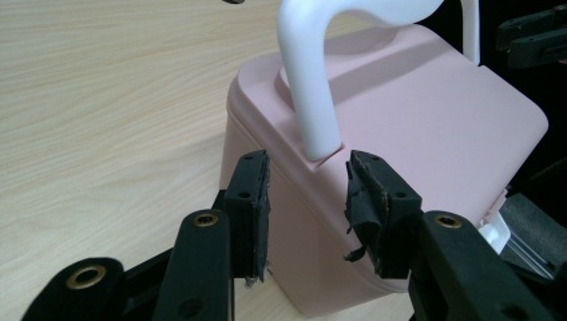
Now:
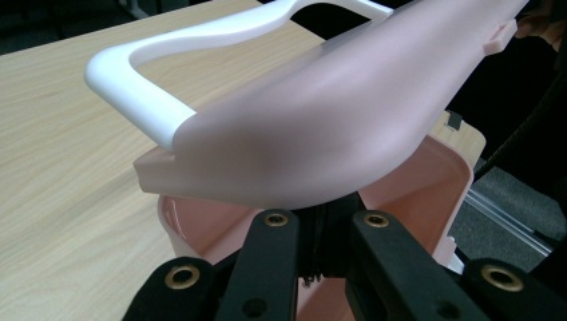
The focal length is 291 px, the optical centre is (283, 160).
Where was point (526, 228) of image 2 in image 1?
[540, 258]
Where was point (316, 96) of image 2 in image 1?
moved
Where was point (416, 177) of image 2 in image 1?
hidden
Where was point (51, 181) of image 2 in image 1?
[103, 103]
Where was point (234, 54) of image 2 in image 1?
hidden
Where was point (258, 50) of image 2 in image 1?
hidden
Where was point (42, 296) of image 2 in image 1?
[87, 203]
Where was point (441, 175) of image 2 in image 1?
hidden
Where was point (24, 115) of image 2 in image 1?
[83, 40]
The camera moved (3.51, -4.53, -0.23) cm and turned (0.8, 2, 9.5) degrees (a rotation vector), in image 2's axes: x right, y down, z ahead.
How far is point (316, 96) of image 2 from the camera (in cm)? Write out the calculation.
Same point in image 1: it moved, so can't triangulate
Estimated depth ≈ 7.0 cm
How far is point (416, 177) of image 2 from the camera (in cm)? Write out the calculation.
Same point in image 1: hidden, so can't triangulate
Estimated depth ≈ 29.2 cm
